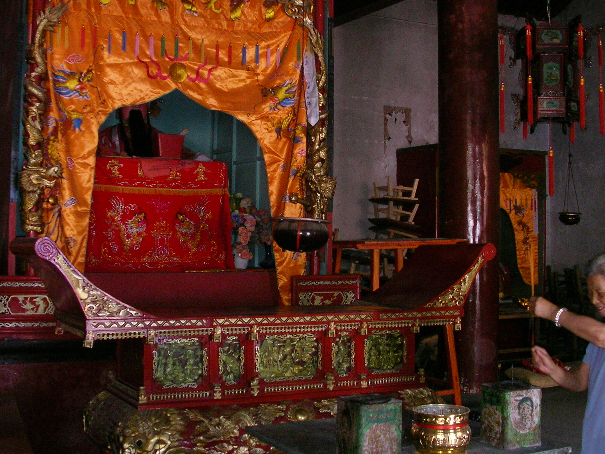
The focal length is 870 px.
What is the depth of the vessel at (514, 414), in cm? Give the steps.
Edge pixels: (510, 380), (510, 448)
Real size ≈ 25.9 cm
Size in pixels = 448 − 380 = 68 px
Depth = focal length × real size / size in pixels = 870 × 25.9 / 68 = 331.4 cm
